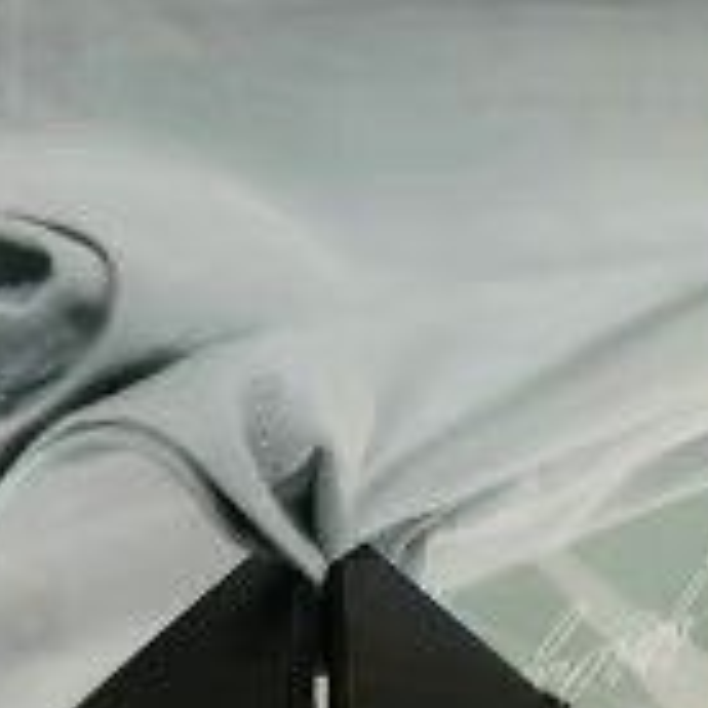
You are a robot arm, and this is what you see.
* **the surface at <59, 577> z distance from camera:** 23.9 centimetres
* **deeper of the surface at <541, 259> and the surface at <135, 269>:** the surface at <541, 259>
* **lens-to-surface at <330, 12> distance:** 22.6 centimetres
* **Distance (the surface at <59, 577>, the surface at <135, 269>):** 6.4 centimetres
* **deeper object, the surface at <79, 274> vs the surface at <448, 89>:** the surface at <448, 89>
